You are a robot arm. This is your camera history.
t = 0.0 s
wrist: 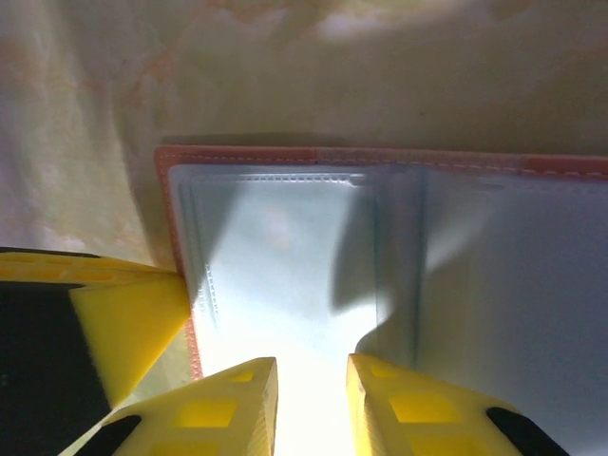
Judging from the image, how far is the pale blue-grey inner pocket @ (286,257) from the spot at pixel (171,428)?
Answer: around 5.1 cm
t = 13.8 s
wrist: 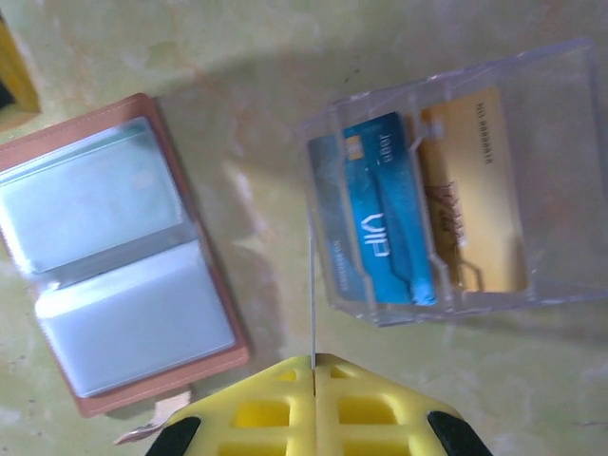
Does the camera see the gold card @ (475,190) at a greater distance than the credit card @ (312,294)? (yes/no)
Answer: no
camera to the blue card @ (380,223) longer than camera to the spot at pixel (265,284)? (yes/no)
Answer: no
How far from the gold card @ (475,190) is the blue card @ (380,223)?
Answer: around 4.4 cm
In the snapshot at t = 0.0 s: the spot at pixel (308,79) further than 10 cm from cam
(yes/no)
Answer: no
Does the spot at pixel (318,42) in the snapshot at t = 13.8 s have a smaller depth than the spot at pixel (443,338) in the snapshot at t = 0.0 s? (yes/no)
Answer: no
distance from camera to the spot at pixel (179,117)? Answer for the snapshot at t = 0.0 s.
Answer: around 11.1 cm
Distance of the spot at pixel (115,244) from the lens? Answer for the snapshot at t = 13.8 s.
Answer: around 19.7 cm
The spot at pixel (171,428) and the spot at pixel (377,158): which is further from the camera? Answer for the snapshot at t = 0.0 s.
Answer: the spot at pixel (377,158)
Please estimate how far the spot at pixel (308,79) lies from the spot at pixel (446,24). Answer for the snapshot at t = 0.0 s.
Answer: around 3.1 cm
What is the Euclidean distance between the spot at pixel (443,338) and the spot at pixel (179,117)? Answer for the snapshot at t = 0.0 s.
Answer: around 9.6 cm
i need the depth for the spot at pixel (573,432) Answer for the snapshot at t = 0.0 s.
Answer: around 7.8 cm
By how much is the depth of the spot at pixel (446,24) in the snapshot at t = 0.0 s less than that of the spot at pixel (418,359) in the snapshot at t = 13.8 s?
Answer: 14.7 cm
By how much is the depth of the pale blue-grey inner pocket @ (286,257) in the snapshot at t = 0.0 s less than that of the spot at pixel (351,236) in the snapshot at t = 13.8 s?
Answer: 8.8 cm
